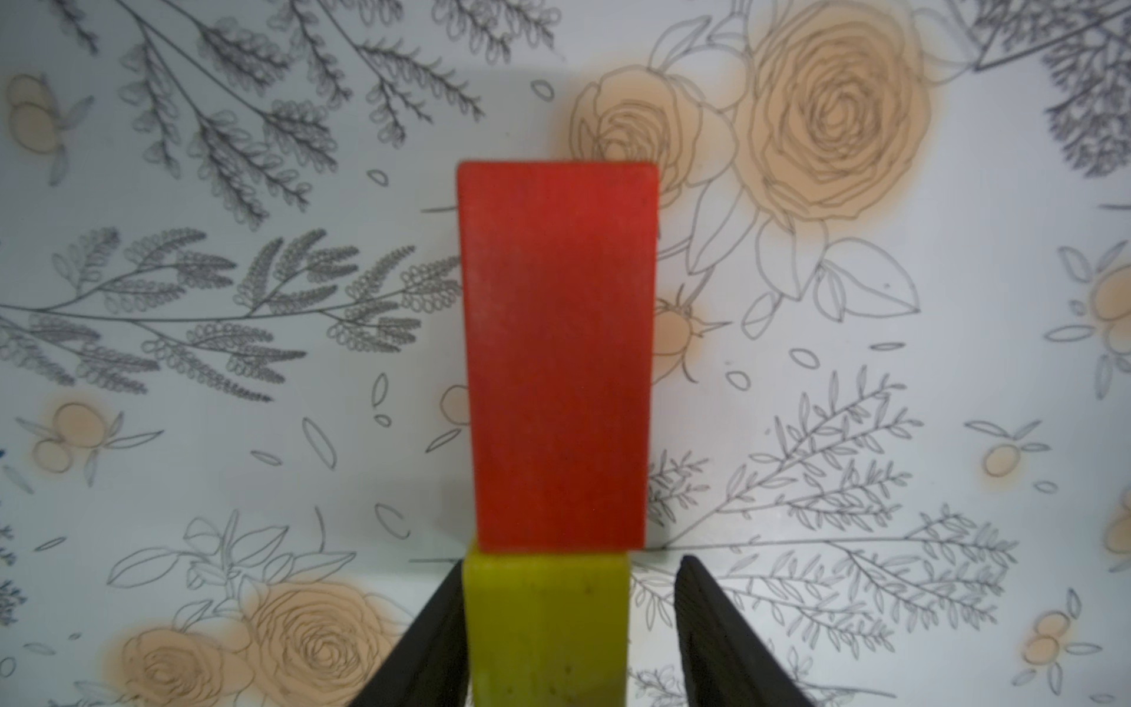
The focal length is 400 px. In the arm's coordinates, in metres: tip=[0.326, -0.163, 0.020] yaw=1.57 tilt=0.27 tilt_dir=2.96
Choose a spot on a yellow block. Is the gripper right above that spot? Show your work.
Yellow block: pixel (546, 631)
Spot straight below the gripper: (571, 575)
Gap right in the image ≈ -0.006 m
Gap up in the image ≈ 0.008 m, ignoring height (the point only appears below the landing spot because of the viewpoint)
Image right, in the arm's axes = (cos(yaw), sin(yaw)) = (cos(1.57), sin(1.57)) = (0.001, 1.000)
Image up, in the arm's axes = (-sin(yaw), cos(yaw)) = (-1.000, 0.001)
Move = gap right × image right + gap up × image up = -0.006 × (0.001, 1.000) + 0.008 × (-1.000, 0.001) = (-0.008, -0.006) m
New position = tip + move = (0.326, -0.163) + (-0.008, -0.006) = (0.318, -0.169) m
Length of the move = √((-0.008)² + (-0.006)²) = 0.010 m
Lined up (within 0.02 m)? 0.010 < 0.02, so yes
